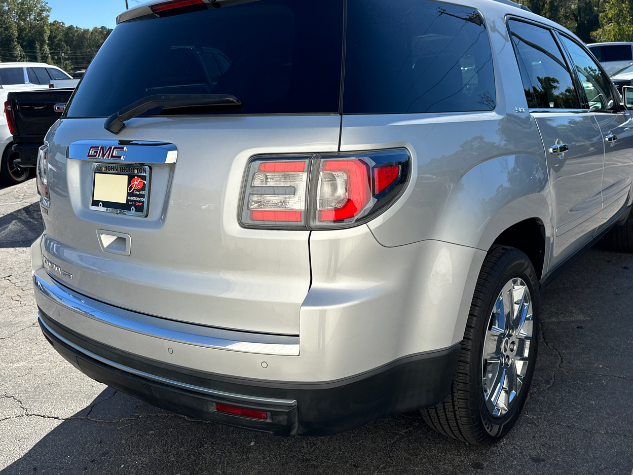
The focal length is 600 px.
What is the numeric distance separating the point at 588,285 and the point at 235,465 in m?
3.13

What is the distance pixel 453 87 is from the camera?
7.43 feet

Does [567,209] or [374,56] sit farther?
[567,209]

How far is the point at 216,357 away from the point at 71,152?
101 centimetres

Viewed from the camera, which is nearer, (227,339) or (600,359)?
(227,339)

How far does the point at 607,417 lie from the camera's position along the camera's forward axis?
2.70 meters

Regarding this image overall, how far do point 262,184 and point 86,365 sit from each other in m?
1.06

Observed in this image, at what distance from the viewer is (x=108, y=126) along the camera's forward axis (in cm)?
214

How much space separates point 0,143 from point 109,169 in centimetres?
829

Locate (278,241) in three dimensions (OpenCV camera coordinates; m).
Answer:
(-0.11, 0.01, 1.79)

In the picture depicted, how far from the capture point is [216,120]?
194cm

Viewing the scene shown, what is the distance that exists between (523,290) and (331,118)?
1347 mm

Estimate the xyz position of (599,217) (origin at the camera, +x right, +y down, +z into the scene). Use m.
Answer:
(1.87, -0.13, 3.85)

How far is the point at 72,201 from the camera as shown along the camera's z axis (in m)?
2.29

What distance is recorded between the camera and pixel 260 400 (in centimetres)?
187

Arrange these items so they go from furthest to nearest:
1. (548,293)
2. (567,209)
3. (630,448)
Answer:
(548,293) → (567,209) → (630,448)

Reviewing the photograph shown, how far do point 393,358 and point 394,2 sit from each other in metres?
1.25

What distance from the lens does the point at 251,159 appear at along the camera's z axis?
184 cm

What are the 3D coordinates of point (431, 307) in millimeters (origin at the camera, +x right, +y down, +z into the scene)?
(384, 235, 1975)

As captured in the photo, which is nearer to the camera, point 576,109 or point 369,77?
point 369,77

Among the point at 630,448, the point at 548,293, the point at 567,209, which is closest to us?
the point at 630,448

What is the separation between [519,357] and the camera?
2685 millimetres

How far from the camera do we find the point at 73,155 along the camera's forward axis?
7.46ft
